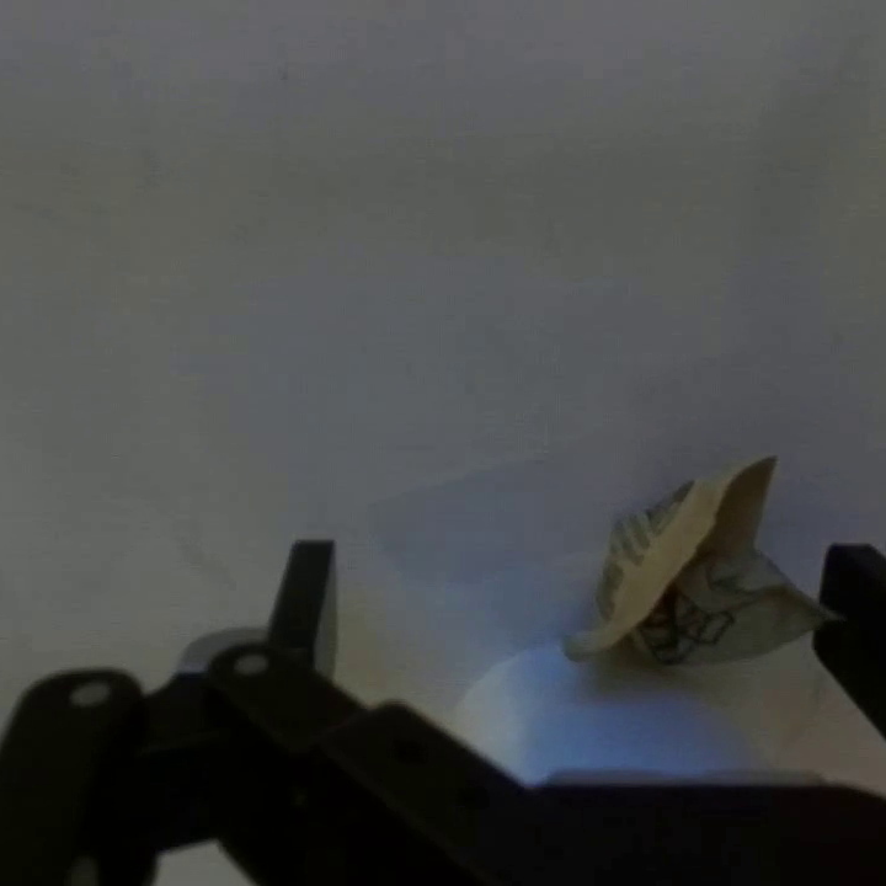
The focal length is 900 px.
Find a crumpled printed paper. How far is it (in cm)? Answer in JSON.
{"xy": [702, 590], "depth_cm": 15.1}
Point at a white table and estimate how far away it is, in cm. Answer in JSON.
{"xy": [235, 308], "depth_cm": 14.1}
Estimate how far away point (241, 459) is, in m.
0.156
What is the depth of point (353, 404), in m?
0.152
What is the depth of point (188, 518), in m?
0.162
